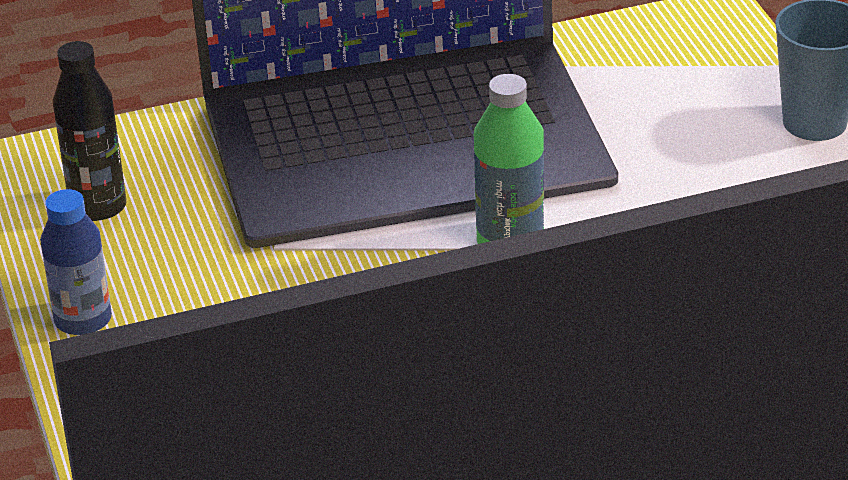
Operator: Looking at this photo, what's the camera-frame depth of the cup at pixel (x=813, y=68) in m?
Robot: I'd estimate 2.09 metres.
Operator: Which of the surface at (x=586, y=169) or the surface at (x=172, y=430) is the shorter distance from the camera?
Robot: the surface at (x=172, y=430)
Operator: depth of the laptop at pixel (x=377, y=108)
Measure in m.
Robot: 2.19 metres.
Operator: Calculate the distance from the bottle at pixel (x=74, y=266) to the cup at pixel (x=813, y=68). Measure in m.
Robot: Estimated: 0.66 metres.
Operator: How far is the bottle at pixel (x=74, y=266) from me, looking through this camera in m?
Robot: That's 1.93 metres.
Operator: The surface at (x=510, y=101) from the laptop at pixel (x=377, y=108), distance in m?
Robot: About 0.26 metres.
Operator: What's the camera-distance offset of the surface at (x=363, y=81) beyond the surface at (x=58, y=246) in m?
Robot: My estimate is 0.30 metres.
